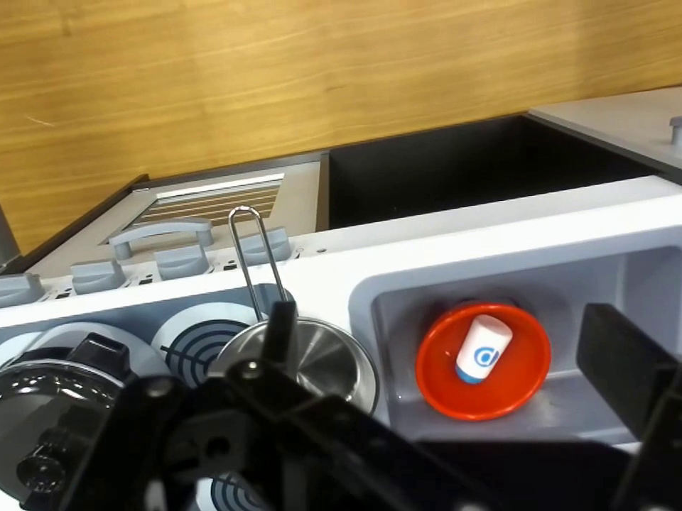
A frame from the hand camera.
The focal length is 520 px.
What's the depth to the spot at (94, 163)? I need it in centimeters. -> The depth is 86.6 cm.
Check whether the distance from the camera to the spot at (361, 190) is below 200 cm. Yes or no? -> Yes.
how far apart the spot at (94, 163) and the spot at (405, 101)
I need it in centimeters. -> That's roughly 51.9 cm.
Between the spot at (144, 394) and the spot at (299, 216), what's the distance? I need it in centimeters. -> 42.4 cm
